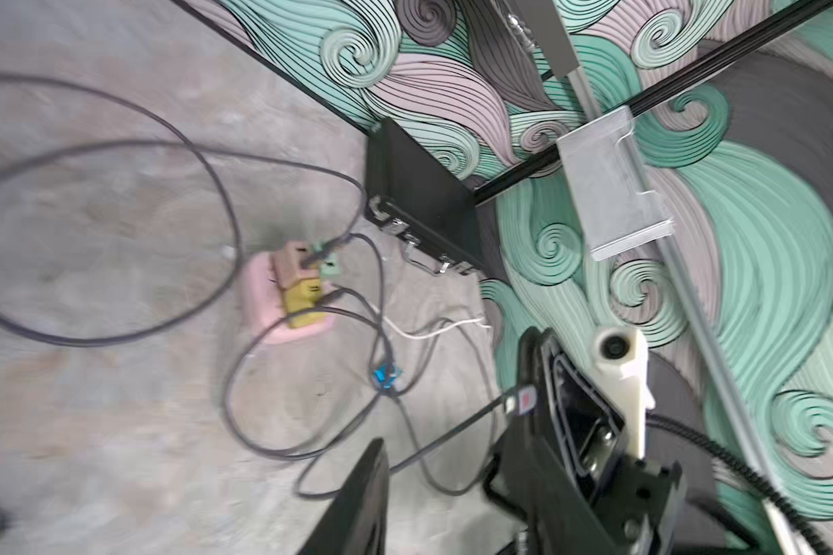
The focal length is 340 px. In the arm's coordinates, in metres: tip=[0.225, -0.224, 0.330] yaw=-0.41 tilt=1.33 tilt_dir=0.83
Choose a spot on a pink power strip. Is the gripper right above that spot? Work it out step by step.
Pink power strip: at (260, 288)
Spot straight below the gripper: (100, 517)
Error right in the image ≈ 0.031 m
Error up in the image ≈ 0.191 m
Image right, in the arm's axes = (cos(yaw), sin(yaw)) = (cos(-0.41), sin(-0.41)) = (0.917, -0.399)
Image up, in the arm's axes = (-sin(yaw), cos(yaw)) = (0.399, 0.917)
Move = error right * image right + error up * image up = 0.031 * (0.917, -0.399) + 0.191 * (0.399, 0.917) = (0.105, 0.163) m
Goal = tip + move = (0.225, -0.224) + (0.105, 0.163) = (0.330, -0.061) m
Distance to move = sqrt(0.105^2 + 0.163^2) = 0.194 m
Lined up (within 0.02 m)? 0.194 >= 0.02, so no
